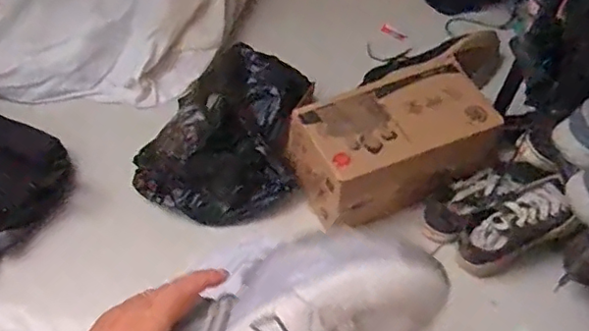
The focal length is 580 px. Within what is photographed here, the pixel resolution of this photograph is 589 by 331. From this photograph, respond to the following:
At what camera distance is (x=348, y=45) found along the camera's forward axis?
1.407 meters

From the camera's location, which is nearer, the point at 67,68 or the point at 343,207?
the point at 343,207

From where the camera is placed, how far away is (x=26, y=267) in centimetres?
99.0

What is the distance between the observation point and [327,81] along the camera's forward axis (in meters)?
1.396

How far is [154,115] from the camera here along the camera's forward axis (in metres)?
1.168

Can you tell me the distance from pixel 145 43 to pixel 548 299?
914 mm

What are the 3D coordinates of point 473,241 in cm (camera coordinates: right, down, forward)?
(28.9, 12.5, 98.5)

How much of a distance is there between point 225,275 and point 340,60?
1.030m

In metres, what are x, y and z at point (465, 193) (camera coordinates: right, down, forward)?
(0.292, 0.051, 1.045)

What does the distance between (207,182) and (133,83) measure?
1.036ft

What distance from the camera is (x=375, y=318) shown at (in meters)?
0.406

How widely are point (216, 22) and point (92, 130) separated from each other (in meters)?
0.347

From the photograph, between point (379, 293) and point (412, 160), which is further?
point (412, 160)

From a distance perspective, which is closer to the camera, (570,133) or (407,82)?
(570,133)

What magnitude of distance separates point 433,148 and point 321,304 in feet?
1.946

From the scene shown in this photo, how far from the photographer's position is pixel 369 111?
98.1cm

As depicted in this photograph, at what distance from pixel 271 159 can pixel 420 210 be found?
277 millimetres

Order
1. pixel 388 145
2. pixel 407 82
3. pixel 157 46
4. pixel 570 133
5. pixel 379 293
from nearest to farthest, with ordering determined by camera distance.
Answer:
pixel 379 293
pixel 570 133
pixel 388 145
pixel 407 82
pixel 157 46

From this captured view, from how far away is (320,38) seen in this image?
1409 mm

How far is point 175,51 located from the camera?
1.220 metres

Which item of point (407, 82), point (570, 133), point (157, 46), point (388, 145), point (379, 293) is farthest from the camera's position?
point (157, 46)

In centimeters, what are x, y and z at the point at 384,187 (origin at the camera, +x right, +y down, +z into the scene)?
(14.2, 3.6, 96.4)

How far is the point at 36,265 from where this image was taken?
996mm
